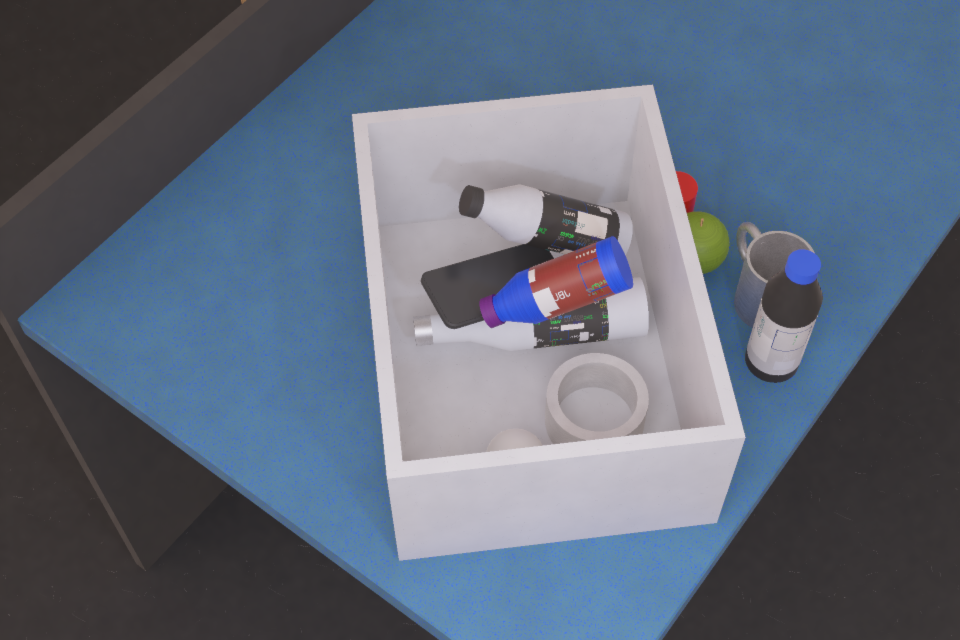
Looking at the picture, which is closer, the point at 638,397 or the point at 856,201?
the point at 638,397

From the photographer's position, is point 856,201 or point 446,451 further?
point 856,201

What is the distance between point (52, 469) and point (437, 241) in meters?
0.895

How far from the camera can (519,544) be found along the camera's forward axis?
124.8 cm

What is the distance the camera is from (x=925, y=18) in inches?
63.83

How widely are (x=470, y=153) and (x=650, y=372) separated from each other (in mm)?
288

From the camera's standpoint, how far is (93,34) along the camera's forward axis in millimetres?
2526

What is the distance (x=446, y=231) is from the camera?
57.01 inches

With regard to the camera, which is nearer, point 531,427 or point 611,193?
point 531,427

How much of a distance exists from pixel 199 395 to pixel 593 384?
394 mm

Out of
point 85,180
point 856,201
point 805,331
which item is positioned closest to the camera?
point 805,331

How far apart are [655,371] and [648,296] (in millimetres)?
91

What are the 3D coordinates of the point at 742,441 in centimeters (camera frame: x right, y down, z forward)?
(22.0, 10.2, 112.6)

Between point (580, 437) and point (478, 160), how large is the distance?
0.315 meters

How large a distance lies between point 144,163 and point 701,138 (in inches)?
24.28

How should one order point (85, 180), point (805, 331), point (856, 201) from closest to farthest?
point (805, 331) → point (85, 180) → point (856, 201)

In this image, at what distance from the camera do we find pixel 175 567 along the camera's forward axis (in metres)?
1.940

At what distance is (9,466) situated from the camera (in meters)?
2.032

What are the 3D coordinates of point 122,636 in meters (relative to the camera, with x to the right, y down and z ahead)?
(-0.502, 0.444, 1.885)

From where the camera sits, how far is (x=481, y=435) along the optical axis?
131.2cm

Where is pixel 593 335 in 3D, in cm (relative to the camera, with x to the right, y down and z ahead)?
(11.3, 1.5, 133.4)

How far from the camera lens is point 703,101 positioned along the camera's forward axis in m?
1.551

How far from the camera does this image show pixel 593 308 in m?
1.324
